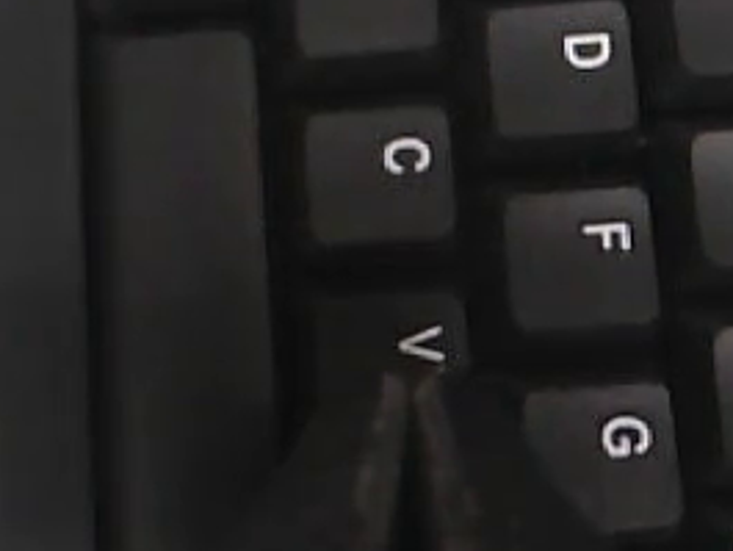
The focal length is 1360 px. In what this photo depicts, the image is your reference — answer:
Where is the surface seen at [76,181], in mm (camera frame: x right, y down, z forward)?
(-30, -10, 140)

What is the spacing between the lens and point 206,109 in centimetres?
13.7

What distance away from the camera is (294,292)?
0.136 meters

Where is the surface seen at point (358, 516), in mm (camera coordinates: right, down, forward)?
(-1, 16, 92)

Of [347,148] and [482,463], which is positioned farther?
[347,148]

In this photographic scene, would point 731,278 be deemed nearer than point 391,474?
No

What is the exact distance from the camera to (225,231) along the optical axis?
13.6cm

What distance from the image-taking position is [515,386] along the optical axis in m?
0.134

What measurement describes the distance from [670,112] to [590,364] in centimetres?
2.7

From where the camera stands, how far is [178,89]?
137 millimetres

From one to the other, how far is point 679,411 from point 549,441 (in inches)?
0.53

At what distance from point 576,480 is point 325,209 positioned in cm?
3.6

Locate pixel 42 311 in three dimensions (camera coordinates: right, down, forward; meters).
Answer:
(-0.033, 0.004, 0.139)

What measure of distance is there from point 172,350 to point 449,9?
44 millimetres

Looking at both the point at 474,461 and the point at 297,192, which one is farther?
the point at 297,192

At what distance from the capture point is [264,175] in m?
0.137

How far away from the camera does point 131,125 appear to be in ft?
0.453

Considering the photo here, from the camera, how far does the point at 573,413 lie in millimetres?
132

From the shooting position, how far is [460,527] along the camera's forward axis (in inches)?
3.51

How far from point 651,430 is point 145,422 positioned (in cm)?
4.9
